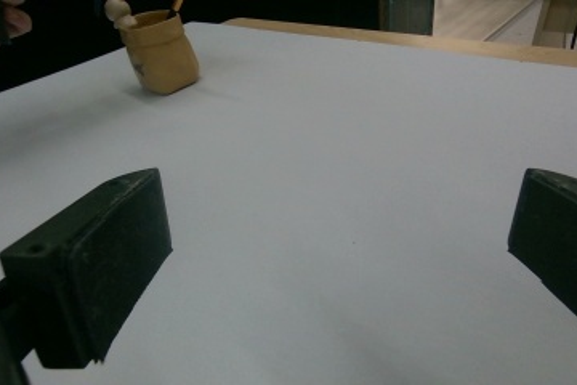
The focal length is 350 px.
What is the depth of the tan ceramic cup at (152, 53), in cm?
40.9
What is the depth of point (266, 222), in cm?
22.8
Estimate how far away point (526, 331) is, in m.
0.15
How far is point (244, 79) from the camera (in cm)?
42.1
